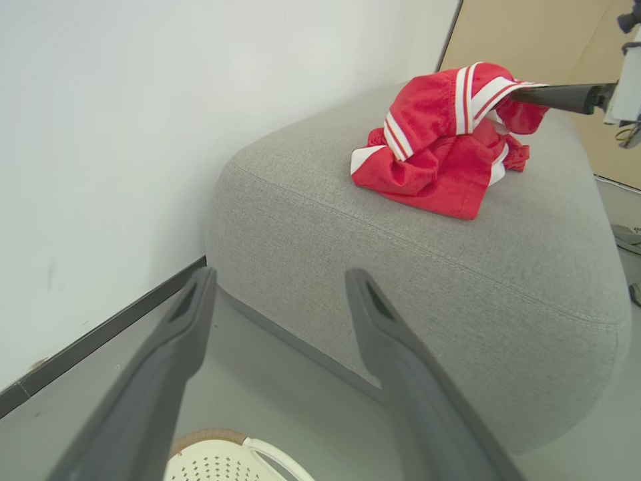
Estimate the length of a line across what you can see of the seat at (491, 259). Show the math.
Actual size ≈ 48.1 cm
Opposite edges: (256, 141), (630, 329)
Apparent size = √((630 − 256)² + (329 − 141)²) = 419 px
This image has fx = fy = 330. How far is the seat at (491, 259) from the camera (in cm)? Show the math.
Distance from the camera = focal length × actual size ÷ apparent size = 330 × 48.1 ÷ 419 = 37.9 cm
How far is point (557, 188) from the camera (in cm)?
43.2
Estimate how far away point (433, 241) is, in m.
0.35
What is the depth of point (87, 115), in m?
0.38
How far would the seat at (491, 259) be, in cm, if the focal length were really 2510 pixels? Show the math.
Distance from the camera = focal length × actual size ÷ apparent size = 2510 × 48.1 ÷ 419 = 288.1 cm
